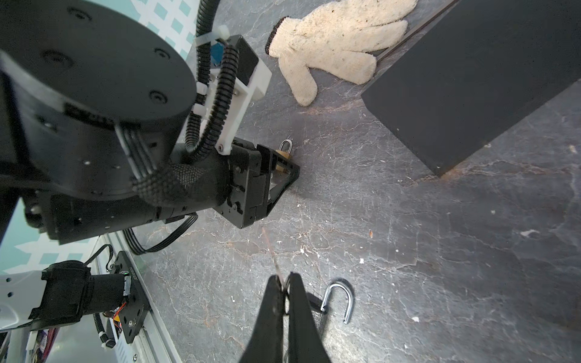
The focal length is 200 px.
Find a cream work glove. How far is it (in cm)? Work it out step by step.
Position in the image: (325, 40)
Endpoints: (279, 67), (400, 20)
Span in pixels = sqrt((400 - 279)^2 + (67 - 20)^2) = 130 px
Actual span ≈ 16.8 cm
Distance from the camera = focal length * actual span / span in pixels = 200 * 16.8 / 130 = 25.8 cm
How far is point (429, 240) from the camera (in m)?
0.17
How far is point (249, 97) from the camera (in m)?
0.18
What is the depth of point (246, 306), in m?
0.25
